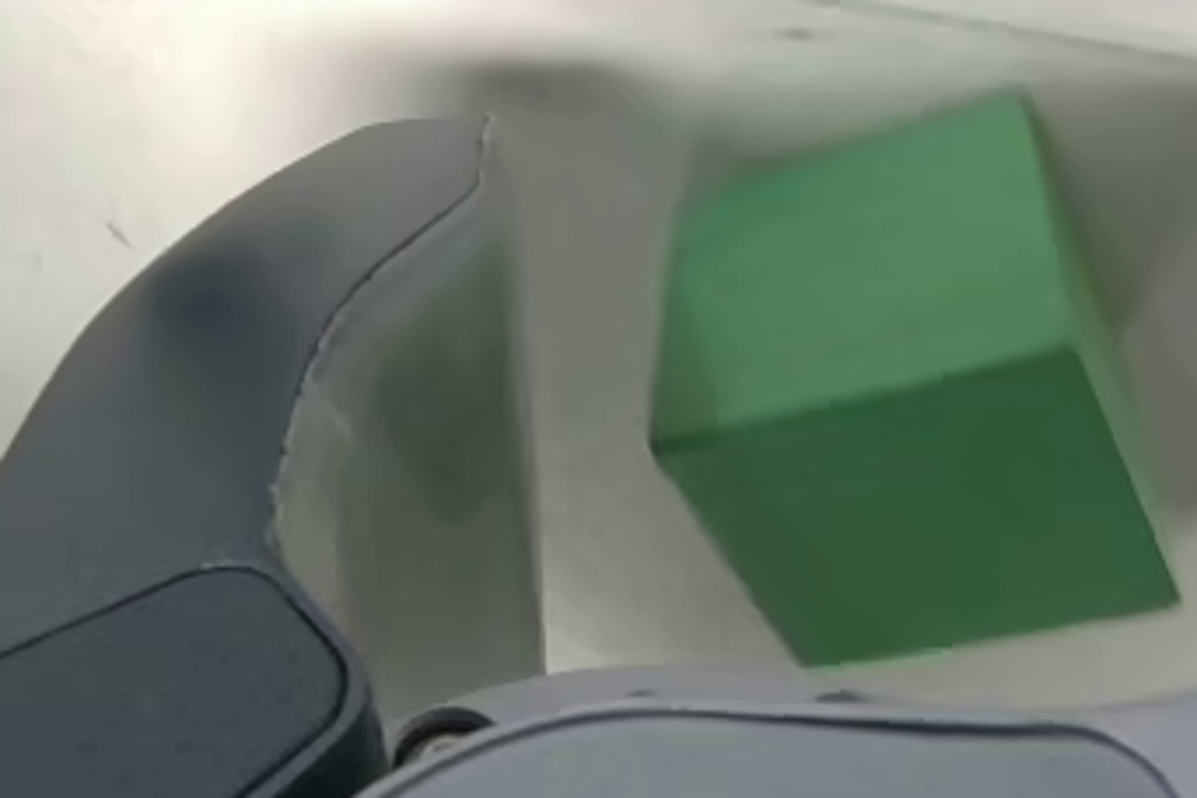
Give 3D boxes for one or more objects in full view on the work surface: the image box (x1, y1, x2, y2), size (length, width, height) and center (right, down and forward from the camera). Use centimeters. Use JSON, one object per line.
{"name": "green cube", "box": [651, 94, 1180, 665], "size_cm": [4.1, 3.7, 4.1], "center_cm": [3.3, -0.3, 14.8]}

